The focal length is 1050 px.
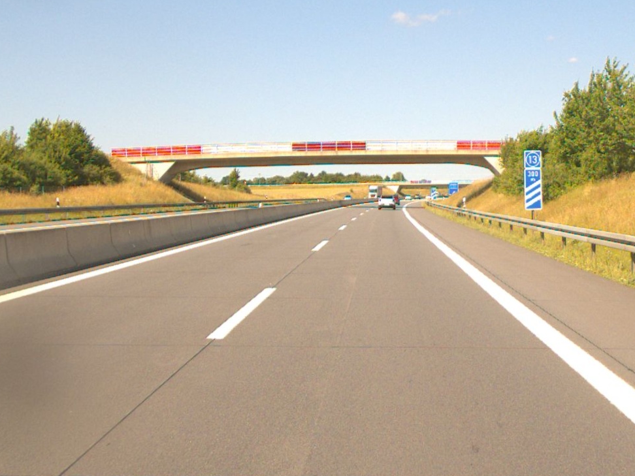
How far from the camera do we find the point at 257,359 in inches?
392

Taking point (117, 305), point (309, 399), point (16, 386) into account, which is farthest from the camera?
point (117, 305)

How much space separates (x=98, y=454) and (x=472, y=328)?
251 inches

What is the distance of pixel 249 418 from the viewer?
727cm

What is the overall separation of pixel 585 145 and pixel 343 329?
186 ft

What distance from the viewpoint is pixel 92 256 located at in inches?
909

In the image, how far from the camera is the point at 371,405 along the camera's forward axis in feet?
25.3

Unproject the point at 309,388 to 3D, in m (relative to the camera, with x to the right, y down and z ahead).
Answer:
(-0.05, 1.13, 8.35)

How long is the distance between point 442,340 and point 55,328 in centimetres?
442

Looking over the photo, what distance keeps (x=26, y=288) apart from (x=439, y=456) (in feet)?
39.1

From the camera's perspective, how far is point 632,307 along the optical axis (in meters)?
14.3

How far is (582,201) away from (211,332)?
42.7m

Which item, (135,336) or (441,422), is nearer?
(441,422)

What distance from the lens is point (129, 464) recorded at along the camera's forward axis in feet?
19.9

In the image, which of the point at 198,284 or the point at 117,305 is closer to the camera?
the point at 117,305

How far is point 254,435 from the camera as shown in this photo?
6779mm

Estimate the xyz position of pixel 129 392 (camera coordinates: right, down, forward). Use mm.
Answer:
(-1441, 1127, 8332)

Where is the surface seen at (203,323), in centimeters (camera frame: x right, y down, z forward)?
(-133, 95, 1261)

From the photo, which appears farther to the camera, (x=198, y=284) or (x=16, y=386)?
(x=198, y=284)

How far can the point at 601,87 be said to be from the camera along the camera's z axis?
58275 millimetres

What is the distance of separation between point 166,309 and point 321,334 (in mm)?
3188

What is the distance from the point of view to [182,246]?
2980cm

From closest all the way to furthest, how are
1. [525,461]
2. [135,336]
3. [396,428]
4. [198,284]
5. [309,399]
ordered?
[525,461] < [396,428] < [309,399] < [135,336] < [198,284]
